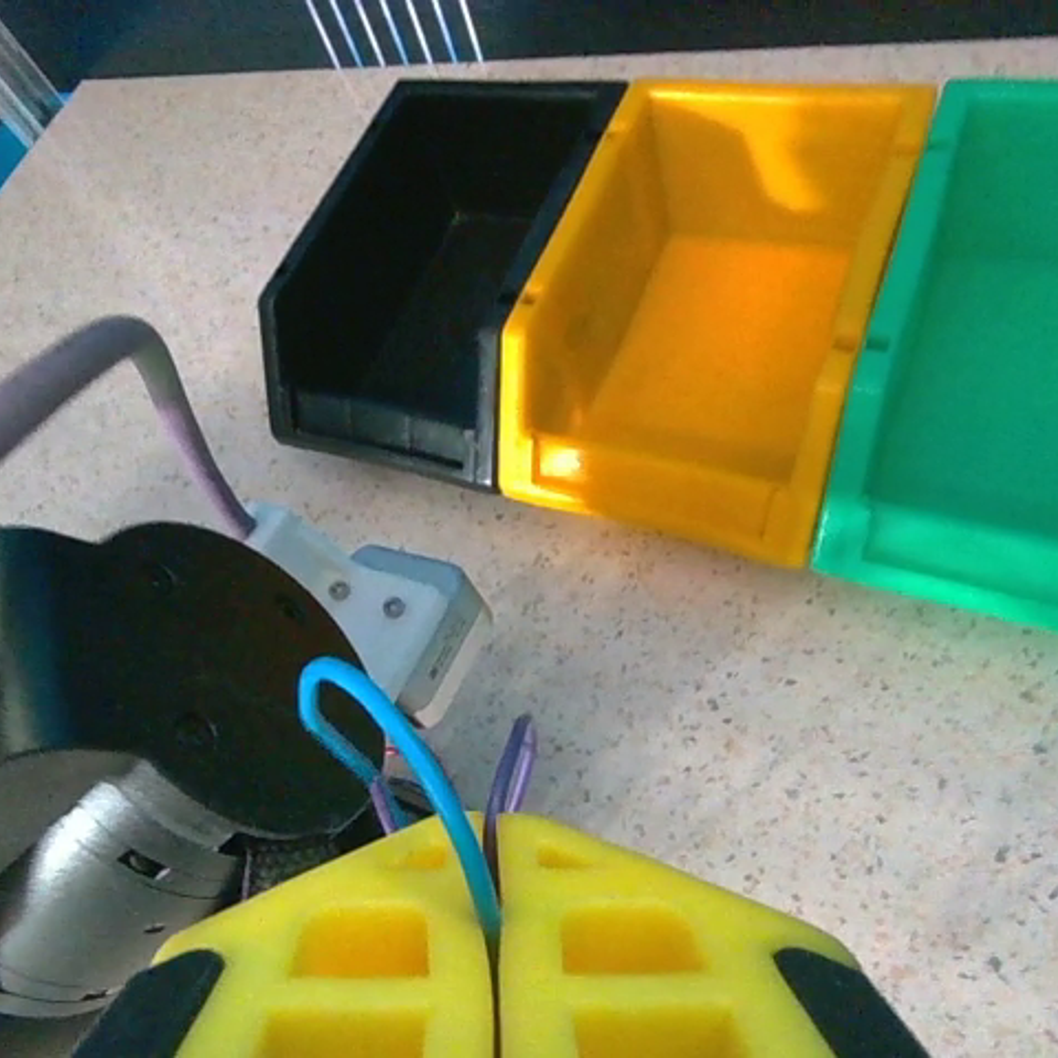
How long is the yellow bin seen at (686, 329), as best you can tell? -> Around 18 cm
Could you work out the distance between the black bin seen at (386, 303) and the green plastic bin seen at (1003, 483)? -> Around 28 cm
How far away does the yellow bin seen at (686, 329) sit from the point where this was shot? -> Around 39 cm
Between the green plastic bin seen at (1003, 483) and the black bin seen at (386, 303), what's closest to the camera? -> The green plastic bin
